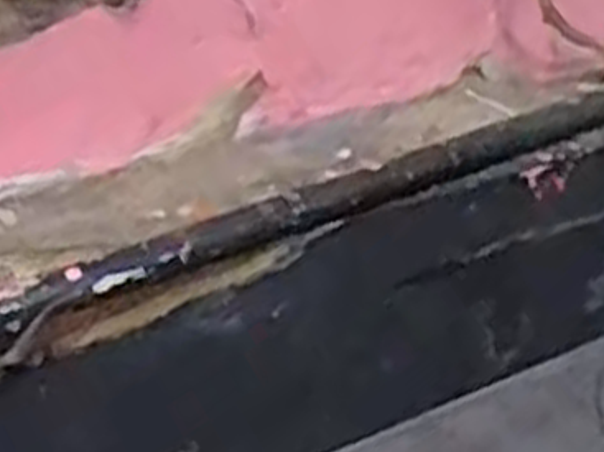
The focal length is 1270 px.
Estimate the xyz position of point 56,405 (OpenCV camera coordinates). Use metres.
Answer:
(-0.142, 0.103, 0.741)

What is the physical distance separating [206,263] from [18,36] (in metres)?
0.173

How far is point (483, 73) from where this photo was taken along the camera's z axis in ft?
3.061

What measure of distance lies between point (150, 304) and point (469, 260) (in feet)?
0.776

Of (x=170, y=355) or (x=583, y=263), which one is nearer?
(x=170, y=355)

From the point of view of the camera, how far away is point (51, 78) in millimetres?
789

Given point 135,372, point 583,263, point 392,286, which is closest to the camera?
point 135,372

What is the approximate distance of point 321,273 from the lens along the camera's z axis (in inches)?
31.33

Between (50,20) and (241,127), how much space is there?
15.8cm

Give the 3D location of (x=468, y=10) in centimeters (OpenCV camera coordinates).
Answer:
(11.9, -15.5, 90.4)

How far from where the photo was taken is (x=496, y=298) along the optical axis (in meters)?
0.880

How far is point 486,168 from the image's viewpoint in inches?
33.20

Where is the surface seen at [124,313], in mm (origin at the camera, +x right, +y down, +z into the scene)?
(-100, 49, 717)

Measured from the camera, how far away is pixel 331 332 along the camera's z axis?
0.824 m

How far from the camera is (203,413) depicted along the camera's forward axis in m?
0.805

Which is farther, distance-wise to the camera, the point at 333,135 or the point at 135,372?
the point at 333,135

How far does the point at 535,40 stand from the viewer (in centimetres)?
94.0

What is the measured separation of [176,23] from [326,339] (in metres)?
0.224

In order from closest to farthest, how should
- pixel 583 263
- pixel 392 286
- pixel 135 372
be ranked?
pixel 135 372 → pixel 392 286 → pixel 583 263

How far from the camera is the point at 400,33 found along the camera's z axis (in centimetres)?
88.8

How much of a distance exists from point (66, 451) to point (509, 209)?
1.078ft

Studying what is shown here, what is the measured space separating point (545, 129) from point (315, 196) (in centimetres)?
20.9

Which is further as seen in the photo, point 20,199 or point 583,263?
point 583,263
